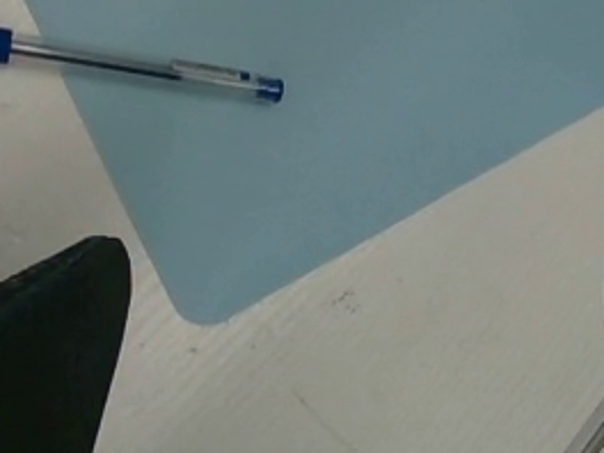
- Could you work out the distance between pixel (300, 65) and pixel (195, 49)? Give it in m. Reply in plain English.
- The direct distance between pixel (300, 65) and pixel (195, 49) works out to 0.036m.
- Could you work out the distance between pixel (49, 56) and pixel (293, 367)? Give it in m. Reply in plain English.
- The direct distance between pixel (49, 56) and pixel (293, 367) works out to 0.129m.
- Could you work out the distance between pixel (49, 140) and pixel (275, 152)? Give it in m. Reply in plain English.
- The direct distance between pixel (49, 140) and pixel (275, 152) works out to 0.072m.
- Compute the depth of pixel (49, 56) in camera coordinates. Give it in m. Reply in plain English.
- The range from the camera to pixel (49, 56) is 0.273m.
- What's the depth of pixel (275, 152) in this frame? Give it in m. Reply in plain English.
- In this image, the depth of pixel (275, 152) is roughly 0.303m.
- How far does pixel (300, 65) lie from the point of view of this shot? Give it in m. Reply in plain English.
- Looking through the camera, pixel (300, 65) is about 0.303m away.
